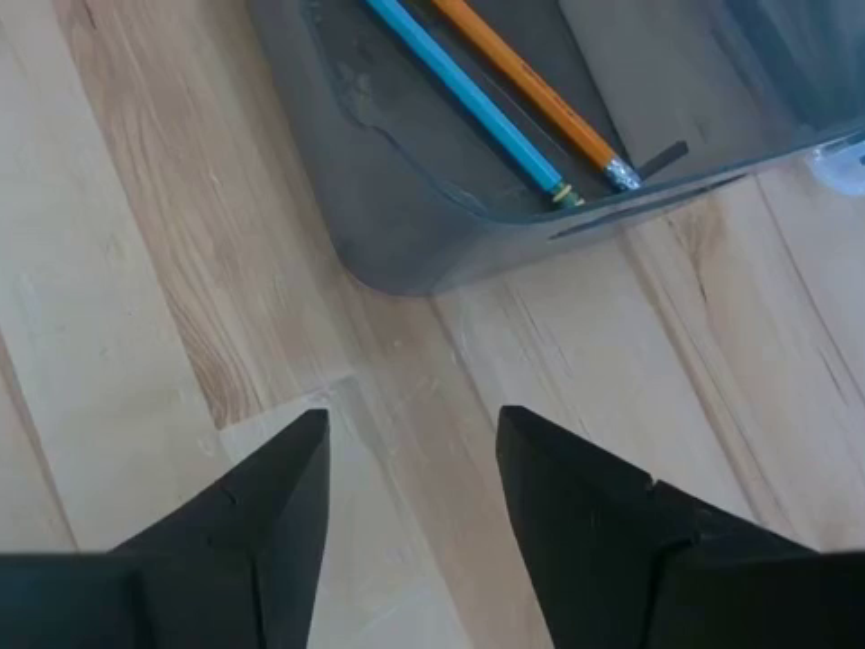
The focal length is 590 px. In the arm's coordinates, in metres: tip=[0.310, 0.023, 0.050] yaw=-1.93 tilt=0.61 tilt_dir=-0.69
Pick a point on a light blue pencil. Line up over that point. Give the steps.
Light blue pencil: at (482, 100)
Going straight down, the gripper lands at: (342, 439)
Offset right in the image ≈ 0.050 m
Offset up in the image ≈ 0.120 m
Image right, in the arm's axes = (cos(yaw), sin(yaw)) = (cos(-1.93), sin(-1.93)) = (-0.352, -0.936)
Image up, in the arm's axes = (-sin(yaw), cos(yaw)) = (0.936, -0.352)
Move = offset right × image right + offset up × image up = 0.050 × (-0.352, -0.936) + 0.120 × (0.936, -0.352) = (0.095, -0.089) m
Goal = tip + move = (0.310, 0.023) + (0.095, -0.089) = (0.405, -0.066) m
Distance to move = √(0.095² + (-0.089)²) = 0.130 m
Lined up before the move (within 0.02 m)? 0.130 ≥ 0.02, so no
